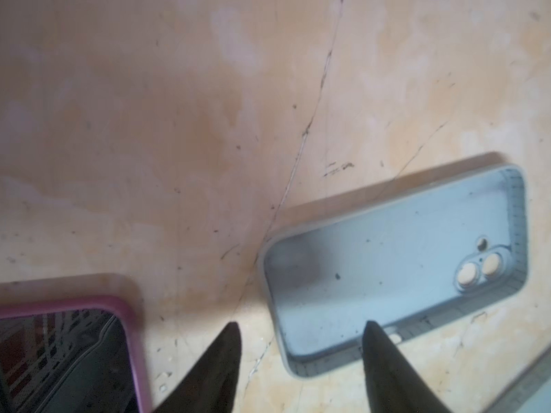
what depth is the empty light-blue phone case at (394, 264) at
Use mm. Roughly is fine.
approx. 121 mm
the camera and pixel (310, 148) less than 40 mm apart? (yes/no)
no
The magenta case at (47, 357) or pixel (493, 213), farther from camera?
pixel (493, 213)
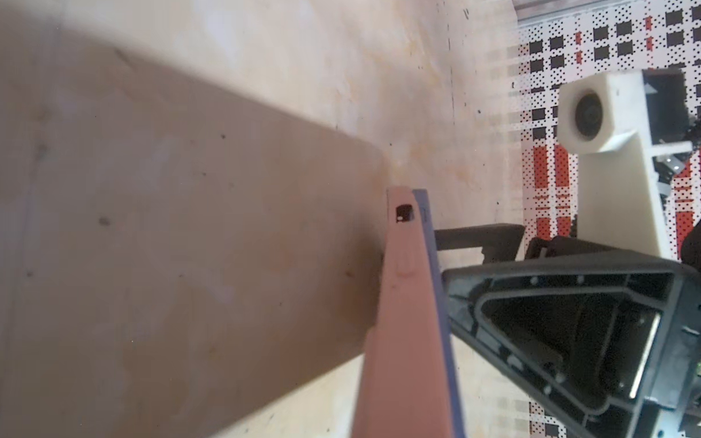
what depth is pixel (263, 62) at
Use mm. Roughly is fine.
approx. 128 mm
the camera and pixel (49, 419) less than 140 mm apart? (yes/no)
yes
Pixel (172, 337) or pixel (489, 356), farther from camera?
pixel (489, 356)
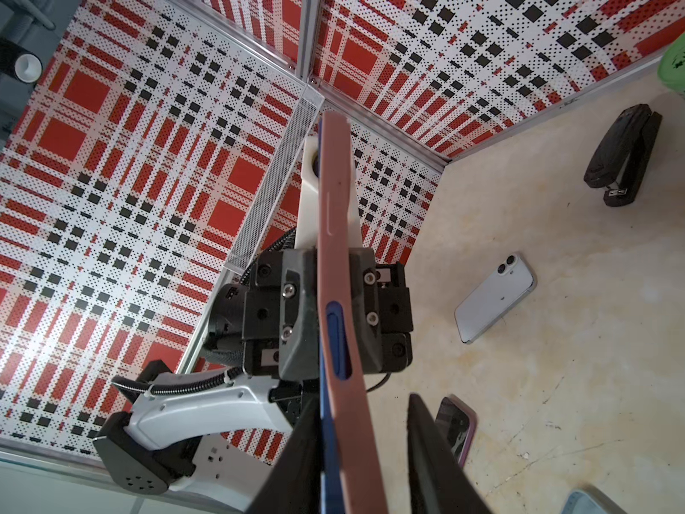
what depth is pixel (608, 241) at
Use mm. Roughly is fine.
approx. 305 mm
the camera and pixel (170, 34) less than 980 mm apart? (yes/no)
yes
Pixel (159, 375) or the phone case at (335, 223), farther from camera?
pixel (159, 375)
